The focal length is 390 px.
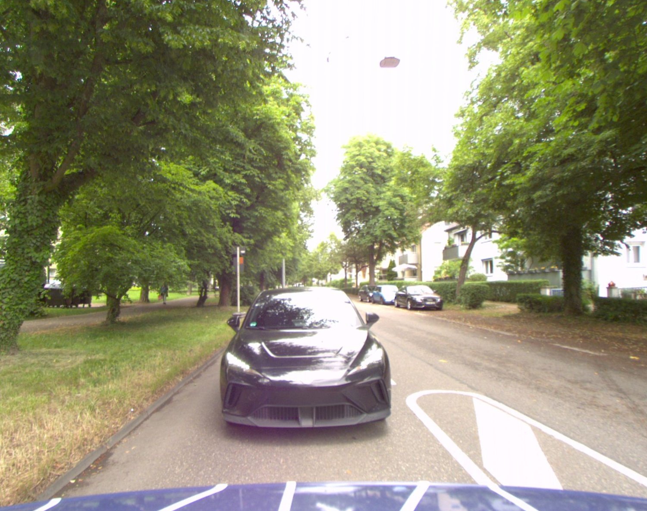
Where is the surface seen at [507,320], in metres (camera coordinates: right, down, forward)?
(7.37, 2.69, 16.49)

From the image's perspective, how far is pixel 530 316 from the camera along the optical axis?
636 inches

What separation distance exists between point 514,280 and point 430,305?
8.74m

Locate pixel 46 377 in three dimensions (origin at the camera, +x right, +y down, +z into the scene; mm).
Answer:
(-4370, 1927, 5709)

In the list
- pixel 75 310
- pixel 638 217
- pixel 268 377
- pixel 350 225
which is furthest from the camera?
pixel 350 225

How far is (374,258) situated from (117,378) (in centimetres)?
3823

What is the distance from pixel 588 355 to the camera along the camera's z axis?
28.9 feet

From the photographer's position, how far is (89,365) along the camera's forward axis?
670cm

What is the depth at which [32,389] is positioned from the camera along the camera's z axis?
194 inches

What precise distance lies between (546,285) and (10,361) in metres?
24.3

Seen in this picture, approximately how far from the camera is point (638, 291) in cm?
1861

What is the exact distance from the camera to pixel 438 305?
2148cm

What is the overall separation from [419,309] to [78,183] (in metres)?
19.7

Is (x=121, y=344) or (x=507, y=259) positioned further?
(x=507, y=259)

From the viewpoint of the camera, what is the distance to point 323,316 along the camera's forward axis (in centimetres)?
573

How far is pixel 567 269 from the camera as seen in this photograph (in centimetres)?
1431

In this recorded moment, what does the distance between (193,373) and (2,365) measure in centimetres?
306

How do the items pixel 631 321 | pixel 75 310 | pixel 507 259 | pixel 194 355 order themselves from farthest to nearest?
pixel 507 259
pixel 75 310
pixel 631 321
pixel 194 355

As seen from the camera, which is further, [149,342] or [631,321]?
[631,321]

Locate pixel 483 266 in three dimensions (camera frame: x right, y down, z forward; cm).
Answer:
(1331, 105, 3437)

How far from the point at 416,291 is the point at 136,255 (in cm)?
1818

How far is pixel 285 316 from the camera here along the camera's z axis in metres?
6.91
